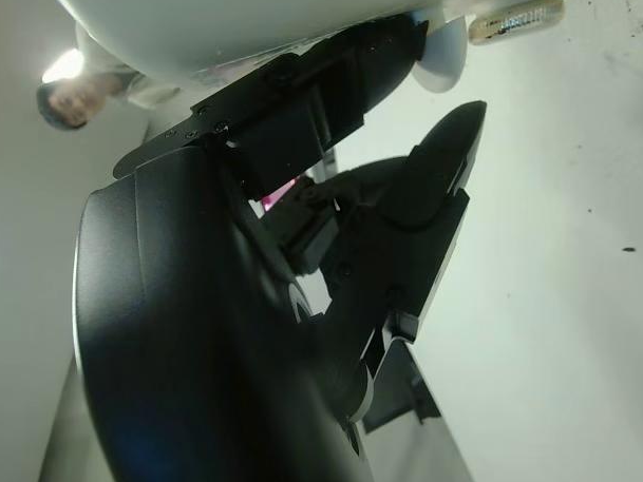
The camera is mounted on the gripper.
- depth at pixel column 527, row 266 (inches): 7.4
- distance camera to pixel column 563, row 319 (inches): 7.0
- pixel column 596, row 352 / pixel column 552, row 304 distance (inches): 1.2
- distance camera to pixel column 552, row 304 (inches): 7.1
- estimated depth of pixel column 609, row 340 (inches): 6.0
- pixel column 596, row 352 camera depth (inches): 6.5
